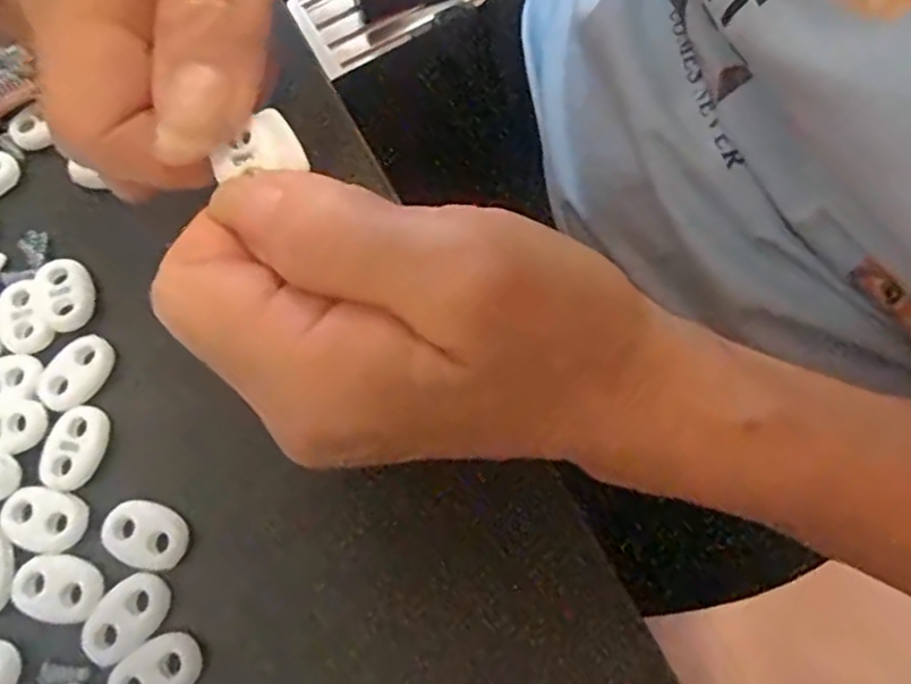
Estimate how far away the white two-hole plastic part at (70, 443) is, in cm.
19.6
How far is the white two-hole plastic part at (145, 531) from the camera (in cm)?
18.6
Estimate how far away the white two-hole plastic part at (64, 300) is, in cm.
21.1
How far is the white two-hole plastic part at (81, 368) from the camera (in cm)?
20.3
